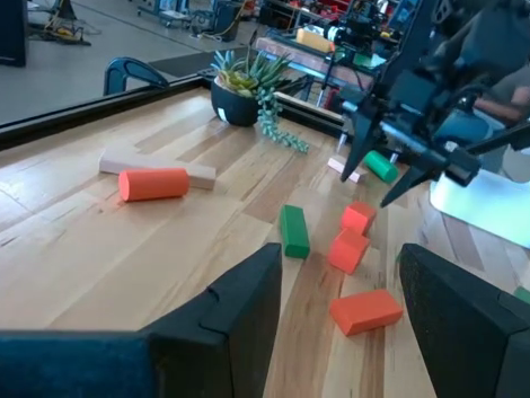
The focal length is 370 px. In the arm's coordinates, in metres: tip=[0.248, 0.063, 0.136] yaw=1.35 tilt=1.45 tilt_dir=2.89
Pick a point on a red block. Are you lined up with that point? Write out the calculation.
Red block: pixel (365, 311)
Going straight down, the gripper lands: below the image
Error right in the image ≈ 0.078 m
Error up in the image ≈ 0.144 m
Image right, in the arm's axes = (cos(yaw), sin(yaw)) = (cos(1.35), sin(1.35)) = (0.219, 0.976)
Image up, in the arm's axes = (-sin(yaw), cos(yaw)) = (-0.976, 0.219)
Move = error right · image right + error up · image up = 0.078 · (0.219, 0.976) + 0.144 · (-0.976, 0.219) = (-0.123, 0.108) m
Target = tip + move = (0.248, 0.063) + (-0.123, 0.108) = (0.125, 0.171) m
Length of the move = √((-0.123)² + 0.108²) = 0.164 m
Lined up (within 0.02 m)? 0.164 ≥ 0.02, so no
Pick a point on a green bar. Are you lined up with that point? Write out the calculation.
Green bar: pixel (293, 229)
Going straight down, the gripper lands: below the image
Error right in the image ≈ 0.008 m
Error up in the image ≈ 0.239 m
Image right, in the arm's axes = (cos(yaw), sin(yaw)) = (cos(1.35), sin(1.35)) = (0.219, 0.976)
Image up, in the arm's axes = (-sin(yaw), cos(yaw)) = (-0.976, 0.219)
Move = error right · image right + error up · image up = 0.008 · (0.219, 0.976) + 0.239 · (-0.976, 0.219) = (-0.232, 0.060) m
Target = tip + move = (0.248, 0.063) + (-0.232, 0.060) = (0.016, 0.123) m
Length of the move = √((-0.232)² + 0.060²) = 0.240 m
Lined up (within 0.02 m)? 0.240 ≥ 0.02, so no
